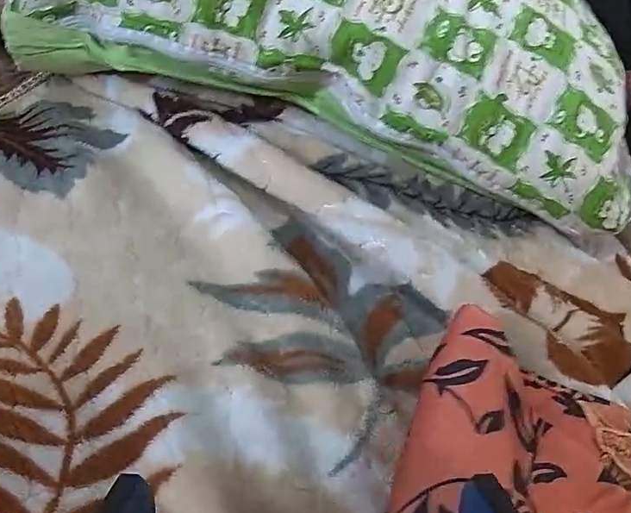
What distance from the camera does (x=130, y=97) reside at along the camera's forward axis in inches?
14.07

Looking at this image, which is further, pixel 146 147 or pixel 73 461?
pixel 146 147

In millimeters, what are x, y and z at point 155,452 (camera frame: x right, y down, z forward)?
(-59, 70, 178)

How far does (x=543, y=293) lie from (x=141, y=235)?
0.246 m

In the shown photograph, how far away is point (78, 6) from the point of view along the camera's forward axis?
1.030ft

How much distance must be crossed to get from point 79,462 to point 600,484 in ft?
0.749

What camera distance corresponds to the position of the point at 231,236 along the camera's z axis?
0.279 m

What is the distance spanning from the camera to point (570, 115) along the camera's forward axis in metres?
0.302

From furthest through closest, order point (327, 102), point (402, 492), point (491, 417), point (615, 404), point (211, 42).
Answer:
point (327, 102) > point (211, 42) > point (615, 404) > point (491, 417) > point (402, 492)

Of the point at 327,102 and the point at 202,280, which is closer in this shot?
the point at 202,280

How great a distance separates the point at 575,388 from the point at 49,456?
262mm

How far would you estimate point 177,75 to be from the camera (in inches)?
13.54

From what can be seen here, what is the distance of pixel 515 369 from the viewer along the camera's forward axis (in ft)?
0.730

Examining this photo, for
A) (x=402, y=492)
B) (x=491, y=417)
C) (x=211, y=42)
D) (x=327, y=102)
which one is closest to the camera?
(x=402, y=492)

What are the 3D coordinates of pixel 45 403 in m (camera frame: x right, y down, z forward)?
(-0.108, 0.055, 0.184)

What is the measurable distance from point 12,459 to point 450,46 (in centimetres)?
31.6

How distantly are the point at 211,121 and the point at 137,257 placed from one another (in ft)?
0.400

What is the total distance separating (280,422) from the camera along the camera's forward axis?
0.674 ft

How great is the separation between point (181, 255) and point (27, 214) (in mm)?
96

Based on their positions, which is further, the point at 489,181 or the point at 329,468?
the point at 489,181

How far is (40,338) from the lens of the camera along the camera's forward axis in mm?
208

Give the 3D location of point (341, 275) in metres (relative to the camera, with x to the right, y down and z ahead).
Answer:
(0.014, 0.010, 0.287)

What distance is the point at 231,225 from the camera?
0.284 m
